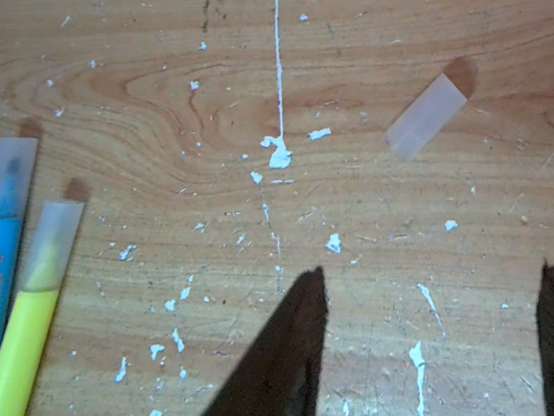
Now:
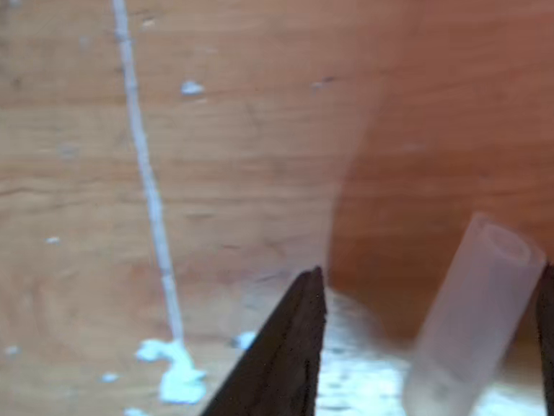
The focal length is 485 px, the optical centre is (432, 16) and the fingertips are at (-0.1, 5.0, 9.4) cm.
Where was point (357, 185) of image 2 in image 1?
[373, 59]
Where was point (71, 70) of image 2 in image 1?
[250, 10]
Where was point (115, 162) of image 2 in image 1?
[264, 51]
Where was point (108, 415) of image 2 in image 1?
[241, 176]
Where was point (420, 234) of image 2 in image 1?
[400, 81]
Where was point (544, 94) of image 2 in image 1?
[459, 17]
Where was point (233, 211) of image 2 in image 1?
[315, 73]
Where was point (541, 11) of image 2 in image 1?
out of view
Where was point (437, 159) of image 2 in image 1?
[409, 47]
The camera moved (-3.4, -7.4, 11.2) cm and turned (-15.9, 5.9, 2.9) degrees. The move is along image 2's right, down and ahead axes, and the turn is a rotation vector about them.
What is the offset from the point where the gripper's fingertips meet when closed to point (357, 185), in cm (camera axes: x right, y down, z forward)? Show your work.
In image 1: (373, 59)
Lens distortion: small
Corrected for the turn = (373, 59) rotated by (15.9, -5.9, -2.9) degrees = (319, -73)
Shift in y = -73 - 185 = -258 px
Pixels from centre = -73 - 16 = -89 px
Depth = (focal length · move down - pixels from centre · move ahead) / shift = (485 · (-7.4) - (-89) · 11.2) / (-258) = (-3589 - (-996.8)) / (-258) = -2592.2 / (-258) = 10.0 cm
Right of the camera ≈ -1.6 cm
Down from the camera ≈ 3.3 cm
Offset = (right, down, depth) - fingertips = (-1.6, 3.3, 10.0) - (-0.1, 5.0, 9.4) = (-1.5, -1.7, 0.6) cm
Between the fingers? maybe
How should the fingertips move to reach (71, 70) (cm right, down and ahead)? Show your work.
In image 1: (250, 10)
Lens distortion: small
Corrected for the turn = (250, 10) rotated by (15.9, -5.9, -2.9) degrees = (177, -121)
Shift in y = -121 - 70 = -191 px
Pixels from centre = -121 - 16 = -137 px
Depth = (focal length · move down - pixels from centre · move ahead) / shift = (485 · (-7.4) - (-137) · 11.2) / (-191) = (-3589 - (-1534.4)) / (-191) = -2054.6 / (-191) = 10.8 cm
Right of the camera = (x - centre x) · depth / focal length = (71 - 432) · 10.8 / 485 = -8.0 cm
Down from the camera = (y - centre y) · depth / focal length = (70 - 16) · 10.8 / 485 = 1.2 cm
Offset = (right, down, depth) - fingertips = (-8.0, 1.2, 10.8) - (-0.1, 5.0, 9.4) = (-7.9, -3.8, 1.4) cm
Between the fingers? no
